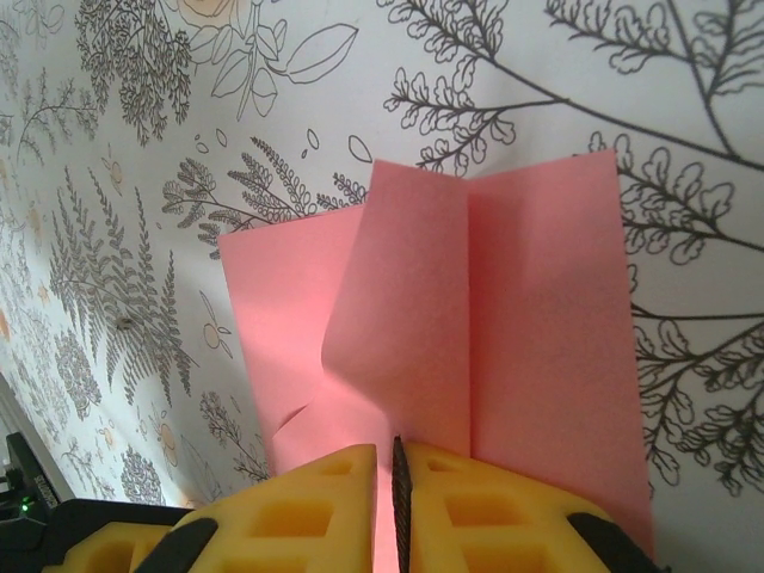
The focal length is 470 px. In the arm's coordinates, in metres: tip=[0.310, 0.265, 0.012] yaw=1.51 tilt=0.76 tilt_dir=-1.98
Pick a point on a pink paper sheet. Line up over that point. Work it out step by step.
Pink paper sheet: at (375, 340)
Spot straight below the gripper: (391, 463)
Offset right in the picture: about -0.002 m
Offset up in the picture: about 0.026 m
Picture right, in the arm's axes = (cos(yaw), sin(yaw)) = (cos(1.51), sin(1.51)) = (0.061, 0.998)
Picture up, in the arm's axes = (-sin(yaw), cos(yaw)) = (-0.998, 0.061)
Move = offset right * picture right + offset up * picture up = -0.002 * (0.061, 0.998) + 0.026 * (-0.998, 0.061) = (-0.026, 0.000) m
New position = tip + move = (0.310, 0.265) + (-0.026, 0.000) = (0.284, 0.265) m
Length of the move = sqrt((-0.026)^2 + 0.000^2) = 0.026 m
Lined up before the move (within 0.02 m)? 0.026 >= 0.02, so no
